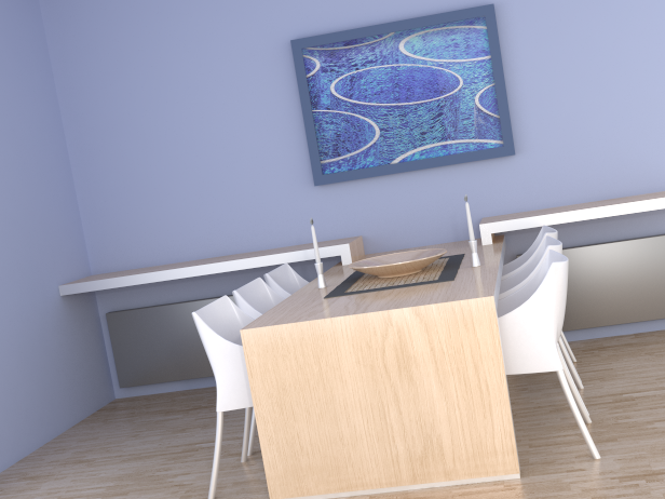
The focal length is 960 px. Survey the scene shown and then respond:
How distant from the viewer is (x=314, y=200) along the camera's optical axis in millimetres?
6065

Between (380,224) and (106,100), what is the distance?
76.1 inches

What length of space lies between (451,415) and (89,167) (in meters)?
3.55

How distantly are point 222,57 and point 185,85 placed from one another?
12.0 inches

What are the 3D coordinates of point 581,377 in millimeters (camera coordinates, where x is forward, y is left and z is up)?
(4958, -1309, -673)

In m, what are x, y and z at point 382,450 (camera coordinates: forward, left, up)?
(3.73, -0.20, -0.79)

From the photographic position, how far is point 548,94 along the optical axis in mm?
5709

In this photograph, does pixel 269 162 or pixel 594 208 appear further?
pixel 269 162

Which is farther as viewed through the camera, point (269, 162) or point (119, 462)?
point (269, 162)

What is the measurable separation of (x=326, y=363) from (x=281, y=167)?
2.55 m

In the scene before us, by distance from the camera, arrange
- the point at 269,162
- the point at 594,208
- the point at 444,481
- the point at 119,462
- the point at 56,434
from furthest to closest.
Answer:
1. the point at 269,162
2. the point at 56,434
3. the point at 594,208
4. the point at 119,462
5. the point at 444,481

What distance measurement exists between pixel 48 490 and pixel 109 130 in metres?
2.54

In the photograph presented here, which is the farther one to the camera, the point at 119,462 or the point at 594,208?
the point at 594,208

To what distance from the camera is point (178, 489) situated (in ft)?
14.0

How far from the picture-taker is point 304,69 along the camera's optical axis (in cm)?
591

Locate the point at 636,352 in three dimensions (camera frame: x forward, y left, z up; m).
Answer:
(5.28, -1.71, -0.58)

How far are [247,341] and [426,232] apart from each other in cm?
240

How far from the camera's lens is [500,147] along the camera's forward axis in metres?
5.73

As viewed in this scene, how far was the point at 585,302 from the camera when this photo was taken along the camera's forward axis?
573 centimetres

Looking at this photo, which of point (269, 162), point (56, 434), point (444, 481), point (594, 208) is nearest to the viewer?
point (444, 481)

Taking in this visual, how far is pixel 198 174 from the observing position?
20.3ft

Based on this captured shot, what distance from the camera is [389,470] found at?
3.73m

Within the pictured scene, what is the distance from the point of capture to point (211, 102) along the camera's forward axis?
6.12 metres
